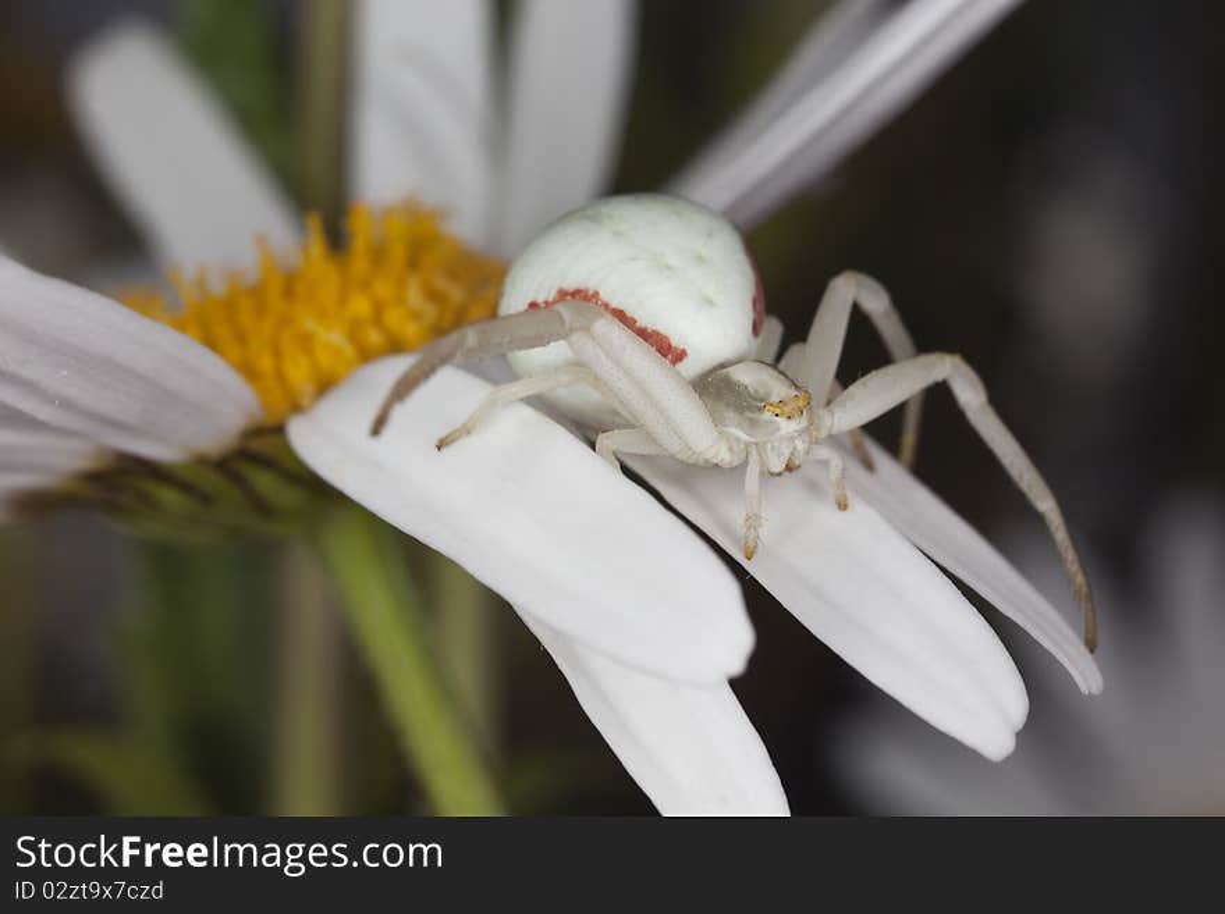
Distance of the white crab spider from the lens? Roughly is fine. Reply in plain English. Answer: The distance from the camera to the white crab spider comes out to 7 centimeters.
Is point <984, 334> nearer to the camera than the green stem located at <404, 661>, or the other way round? Reply in plain English. Answer: Between the green stem located at <404, 661> and point <984, 334>, the lens is nearest to the green stem located at <404, 661>.
How far is the yellow flower center located at <334, 303> to point <984, 334>? Roughly is fine. Reply in plain English. Answer: The distance from the yellow flower center located at <334, 303> to point <984, 334> is 3 centimeters.
Estimate how far from the lens the yellow flower center is. Roughly is fine. Reply in plain English. Answer: The picture puts the yellow flower center at a depth of 8 centimeters.
How far is the white petal located at <535, 519> from me, looking through this camera? Roughly is fine. Reply in plain English. Answer: Along the camera's viewing axis, the white petal located at <535, 519> is 6 centimeters out.
Find the real distance, not the image one, between the white petal located at <535, 519> and the green stem located at <404, 661>. Roughly is fine. Reply in plain English. Answer: The 3D distance between the white petal located at <535, 519> and the green stem located at <404, 661> comes to 1 centimeter.
Camera-to-point <791, 465> range? Roughly is fine. Reply in plain English. Answer: In this image, the depth of point <791, 465> is roughly 7 centimeters.
What's the length of the vector from point <1005, 704> to point <791, 465>? Roughly is fine. Reply in plain English. Answer: The actual distance between point <1005, 704> and point <791, 465> is close to 1 centimeter.
